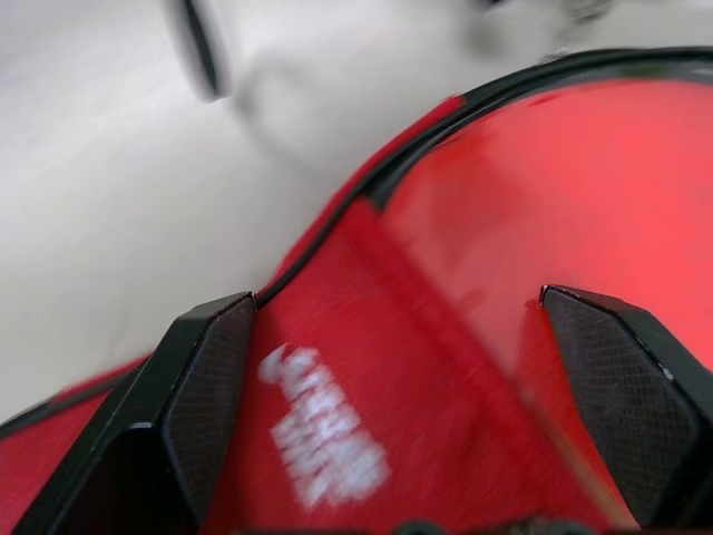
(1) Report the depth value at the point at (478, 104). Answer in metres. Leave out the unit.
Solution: 0.125
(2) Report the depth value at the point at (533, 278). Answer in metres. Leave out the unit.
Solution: 0.106
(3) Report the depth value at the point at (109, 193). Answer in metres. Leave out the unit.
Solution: 0.137
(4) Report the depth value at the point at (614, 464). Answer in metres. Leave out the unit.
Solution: 0.075
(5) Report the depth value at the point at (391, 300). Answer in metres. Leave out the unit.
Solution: 0.103
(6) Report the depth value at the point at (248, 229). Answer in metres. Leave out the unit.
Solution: 0.124
